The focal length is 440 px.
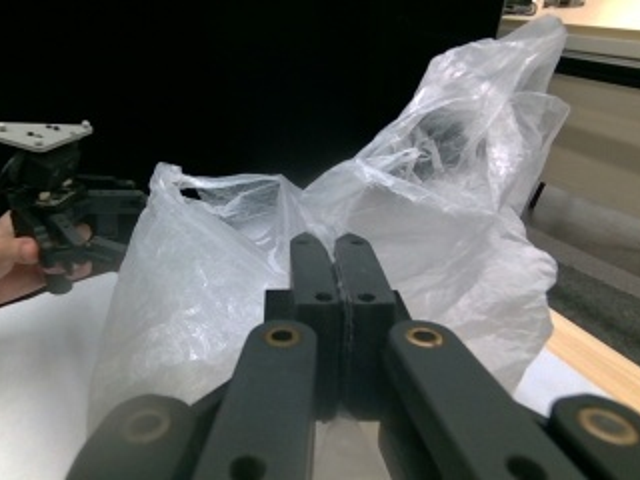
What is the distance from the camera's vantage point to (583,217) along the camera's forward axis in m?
1.90

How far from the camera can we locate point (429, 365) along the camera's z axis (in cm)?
6.4

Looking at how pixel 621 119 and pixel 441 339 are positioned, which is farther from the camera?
pixel 621 119

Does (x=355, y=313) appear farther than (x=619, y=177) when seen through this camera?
No

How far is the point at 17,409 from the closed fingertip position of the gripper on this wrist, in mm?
418

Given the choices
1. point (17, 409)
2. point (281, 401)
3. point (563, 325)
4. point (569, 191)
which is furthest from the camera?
point (569, 191)

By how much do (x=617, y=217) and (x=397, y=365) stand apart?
2.18 m

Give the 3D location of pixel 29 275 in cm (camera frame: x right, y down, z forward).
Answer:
(-27.2, 3.3, 38.4)

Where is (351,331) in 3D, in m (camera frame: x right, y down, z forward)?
(0.006, 0.017, 0.082)

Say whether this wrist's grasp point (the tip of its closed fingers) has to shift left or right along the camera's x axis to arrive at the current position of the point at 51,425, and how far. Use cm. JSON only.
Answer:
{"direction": "left", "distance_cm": 24.0}

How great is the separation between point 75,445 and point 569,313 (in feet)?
4.92

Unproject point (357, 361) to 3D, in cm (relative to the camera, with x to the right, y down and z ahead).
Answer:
(0.7, 2.3, 8.2)

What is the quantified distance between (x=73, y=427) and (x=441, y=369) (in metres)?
0.41

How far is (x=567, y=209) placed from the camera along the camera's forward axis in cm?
196.1

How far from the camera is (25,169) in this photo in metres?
0.33

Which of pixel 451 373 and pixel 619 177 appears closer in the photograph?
pixel 451 373

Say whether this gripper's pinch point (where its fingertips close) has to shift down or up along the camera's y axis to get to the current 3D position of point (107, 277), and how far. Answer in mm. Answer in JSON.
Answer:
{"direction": "down", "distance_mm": 41}

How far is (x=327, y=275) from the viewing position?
0.09 meters

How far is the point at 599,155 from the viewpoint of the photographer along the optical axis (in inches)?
55.91

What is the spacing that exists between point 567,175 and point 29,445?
1643mm

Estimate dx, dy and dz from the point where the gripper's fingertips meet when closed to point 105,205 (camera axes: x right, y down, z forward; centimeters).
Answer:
(-19.8, -3.9, 27.2)

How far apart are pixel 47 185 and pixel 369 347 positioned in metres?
0.35

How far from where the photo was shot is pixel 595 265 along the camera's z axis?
1.65 meters

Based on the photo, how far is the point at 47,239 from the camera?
34.1 cm

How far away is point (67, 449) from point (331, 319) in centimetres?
37.9

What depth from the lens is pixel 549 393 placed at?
0.38 meters

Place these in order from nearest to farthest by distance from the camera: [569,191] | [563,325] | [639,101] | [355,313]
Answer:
[355,313], [563,325], [639,101], [569,191]
